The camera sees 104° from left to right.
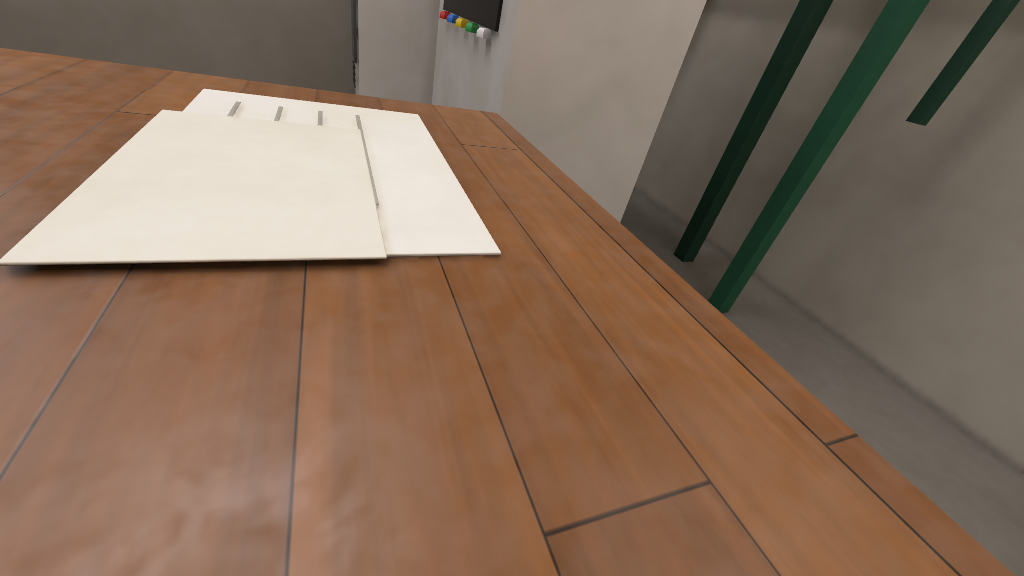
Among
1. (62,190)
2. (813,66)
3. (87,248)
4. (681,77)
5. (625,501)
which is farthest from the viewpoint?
(681,77)

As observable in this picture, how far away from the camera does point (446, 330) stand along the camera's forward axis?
0.379 meters

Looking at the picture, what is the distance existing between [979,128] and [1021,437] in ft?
3.994

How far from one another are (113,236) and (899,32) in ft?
6.970

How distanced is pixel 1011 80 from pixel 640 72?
1.457 meters

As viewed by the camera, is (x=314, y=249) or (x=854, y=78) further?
(x=854, y=78)

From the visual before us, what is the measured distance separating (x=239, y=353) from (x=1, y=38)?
409.5cm

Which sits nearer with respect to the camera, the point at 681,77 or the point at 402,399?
the point at 402,399

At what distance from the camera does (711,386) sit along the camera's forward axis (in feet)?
1.277

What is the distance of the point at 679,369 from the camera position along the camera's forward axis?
1.313ft

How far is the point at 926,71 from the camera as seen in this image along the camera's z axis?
68.80 inches

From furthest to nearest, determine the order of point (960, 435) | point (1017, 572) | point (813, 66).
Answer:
point (813, 66) → point (960, 435) → point (1017, 572)

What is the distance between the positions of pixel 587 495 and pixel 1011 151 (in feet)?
7.681

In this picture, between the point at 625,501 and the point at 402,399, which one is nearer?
the point at 625,501

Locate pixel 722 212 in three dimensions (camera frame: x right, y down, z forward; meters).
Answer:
(1.414, -0.507, 2.706)

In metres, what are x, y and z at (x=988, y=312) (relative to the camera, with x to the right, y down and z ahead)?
(1.907, 0.098, 1.613)

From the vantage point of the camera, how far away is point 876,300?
1949 mm

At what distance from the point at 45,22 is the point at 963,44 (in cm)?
478.2

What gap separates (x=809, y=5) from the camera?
5.759 ft

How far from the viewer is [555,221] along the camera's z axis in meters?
0.629

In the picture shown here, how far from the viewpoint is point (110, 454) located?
236 millimetres

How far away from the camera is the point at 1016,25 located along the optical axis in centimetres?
151.3

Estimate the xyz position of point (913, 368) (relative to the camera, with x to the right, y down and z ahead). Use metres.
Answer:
(1.827, 0.366, 1.833)
